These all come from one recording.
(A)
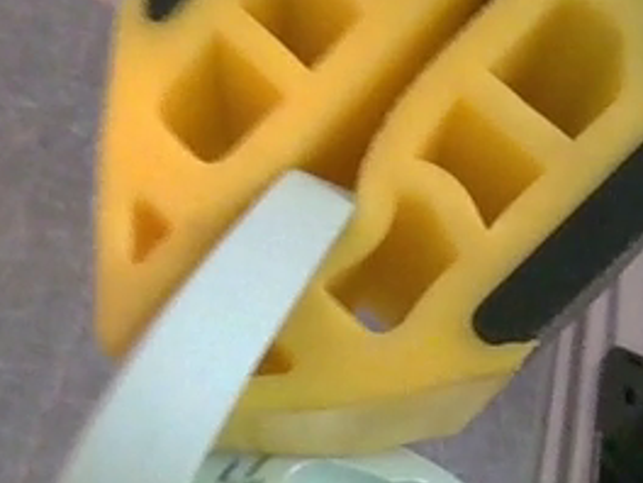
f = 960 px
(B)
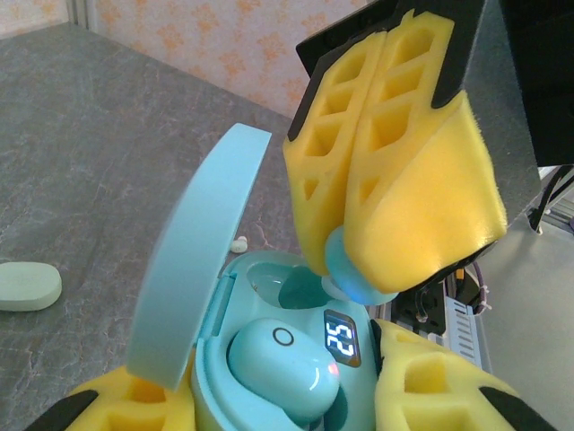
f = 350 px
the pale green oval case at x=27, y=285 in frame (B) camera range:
31 cm
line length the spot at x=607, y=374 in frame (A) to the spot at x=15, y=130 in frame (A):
40 cm
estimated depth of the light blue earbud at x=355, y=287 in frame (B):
7 cm
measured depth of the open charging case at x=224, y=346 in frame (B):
7 cm
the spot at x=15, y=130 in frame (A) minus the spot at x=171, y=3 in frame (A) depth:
50 cm
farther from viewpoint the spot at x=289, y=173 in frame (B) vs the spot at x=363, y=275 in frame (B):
the spot at x=289, y=173 in frame (B)
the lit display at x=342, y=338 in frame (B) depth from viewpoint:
8 cm
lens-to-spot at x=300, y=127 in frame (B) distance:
10 cm
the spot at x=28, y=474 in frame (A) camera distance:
41 cm
